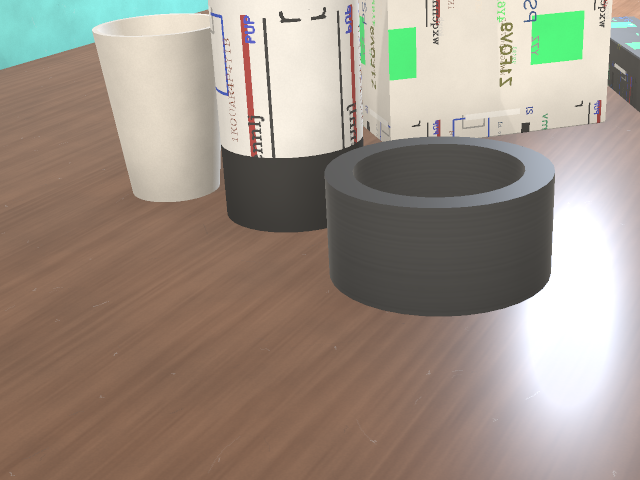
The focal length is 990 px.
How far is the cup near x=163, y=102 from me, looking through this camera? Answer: 20.9 inches.
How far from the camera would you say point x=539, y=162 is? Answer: 17.2 inches.
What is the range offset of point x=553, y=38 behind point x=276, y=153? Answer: 5.6 inches.
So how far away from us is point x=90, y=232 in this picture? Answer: 20.5 inches.
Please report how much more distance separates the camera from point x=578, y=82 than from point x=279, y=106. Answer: 6.6 inches.
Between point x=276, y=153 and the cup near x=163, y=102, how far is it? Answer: 3.2 inches.
